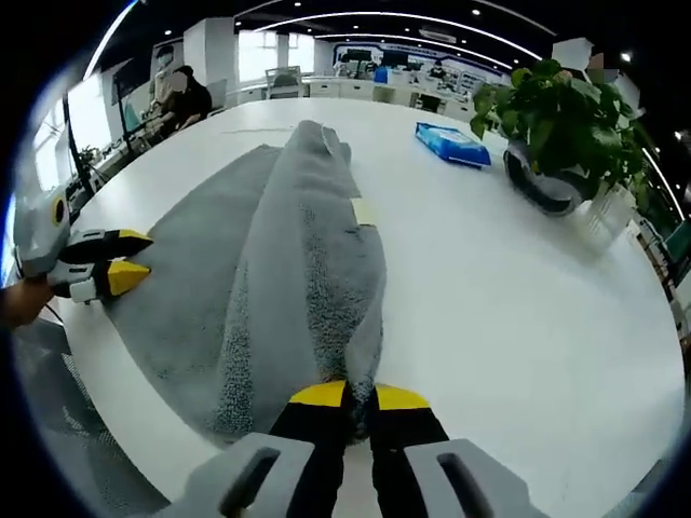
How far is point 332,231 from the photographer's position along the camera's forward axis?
14.8cm

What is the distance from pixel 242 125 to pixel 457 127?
662 millimetres

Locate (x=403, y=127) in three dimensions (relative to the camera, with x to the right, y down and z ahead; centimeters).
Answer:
(11.9, -36.7, 47.1)

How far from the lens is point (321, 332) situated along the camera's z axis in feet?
0.377

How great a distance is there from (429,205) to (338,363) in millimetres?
206

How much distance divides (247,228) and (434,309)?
6.59 inches

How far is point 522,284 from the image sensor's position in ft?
0.578

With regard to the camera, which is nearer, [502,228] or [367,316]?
[367,316]

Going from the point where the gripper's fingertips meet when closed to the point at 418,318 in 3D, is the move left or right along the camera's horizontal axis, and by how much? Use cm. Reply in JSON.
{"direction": "right", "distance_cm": 3.2}

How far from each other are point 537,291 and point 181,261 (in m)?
0.334

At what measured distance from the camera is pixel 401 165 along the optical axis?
310mm

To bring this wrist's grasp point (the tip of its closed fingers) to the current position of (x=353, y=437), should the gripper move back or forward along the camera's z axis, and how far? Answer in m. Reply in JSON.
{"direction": "back", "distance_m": 0.040}

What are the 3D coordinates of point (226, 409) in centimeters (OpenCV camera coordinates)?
(-6.7, 7.0, 9.0)

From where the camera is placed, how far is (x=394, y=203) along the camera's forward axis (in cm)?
24.0

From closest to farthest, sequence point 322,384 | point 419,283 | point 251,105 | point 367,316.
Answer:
1. point 322,384
2. point 367,316
3. point 419,283
4. point 251,105

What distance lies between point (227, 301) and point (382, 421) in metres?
0.122

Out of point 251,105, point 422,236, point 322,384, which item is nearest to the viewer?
point 322,384

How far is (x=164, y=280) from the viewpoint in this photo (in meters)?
0.143

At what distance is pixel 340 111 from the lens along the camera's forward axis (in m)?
0.556

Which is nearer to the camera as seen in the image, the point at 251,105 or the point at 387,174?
the point at 387,174

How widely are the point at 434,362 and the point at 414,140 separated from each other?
43.9 cm

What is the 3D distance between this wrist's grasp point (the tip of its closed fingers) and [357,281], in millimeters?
53

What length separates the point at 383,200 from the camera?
0.243 m

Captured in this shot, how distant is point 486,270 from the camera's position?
0.184m

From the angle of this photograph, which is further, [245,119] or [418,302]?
[245,119]

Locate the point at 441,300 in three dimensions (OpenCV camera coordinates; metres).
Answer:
(0.064, 0.019, 0.161)

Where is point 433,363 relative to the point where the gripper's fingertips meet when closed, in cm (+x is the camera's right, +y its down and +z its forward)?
(3.8, 0.0, 0.3)
